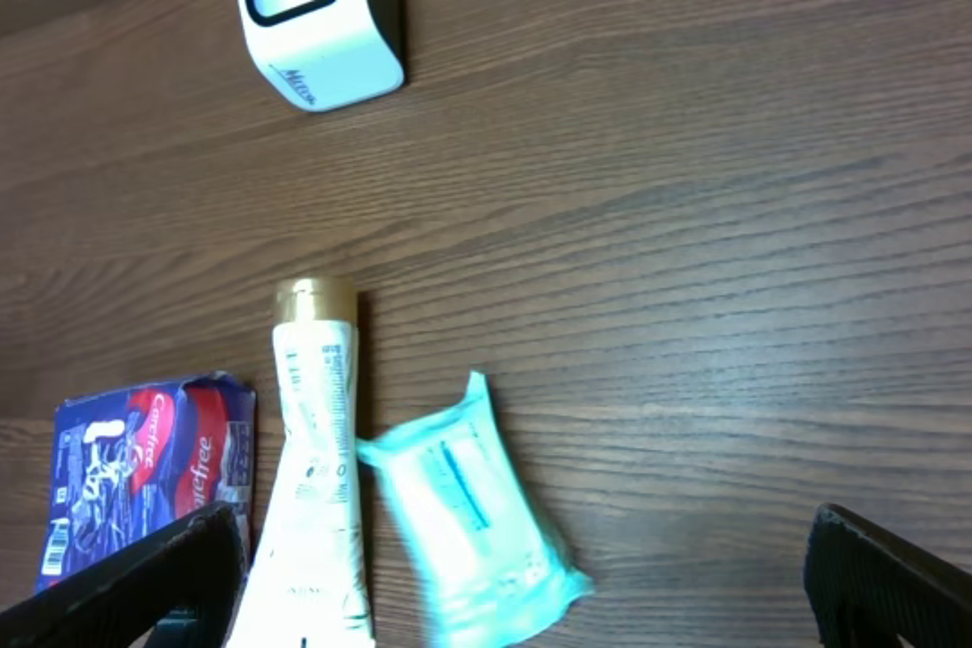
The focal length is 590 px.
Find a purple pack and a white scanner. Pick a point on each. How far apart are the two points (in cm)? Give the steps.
Purple pack: at (152, 440), depth ≈ 32.8 cm
White scanner: at (323, 44), depth ≈ 35.3 cm
Offset in the image plane ≈ 25.2 cm
Depth offset = 35.3 - 32.8 = 2.5 cm
Distance = √(offset in the image plane² + depth offset²) = √(25.2² + 2.5²) = 25.3 cm
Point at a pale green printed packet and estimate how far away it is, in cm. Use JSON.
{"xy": [503, 584], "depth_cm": 28.2}
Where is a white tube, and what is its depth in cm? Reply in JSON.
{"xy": [303, 611], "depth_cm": 30.9}
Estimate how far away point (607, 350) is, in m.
0.314
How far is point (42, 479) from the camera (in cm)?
43.7
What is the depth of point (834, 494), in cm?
26.6
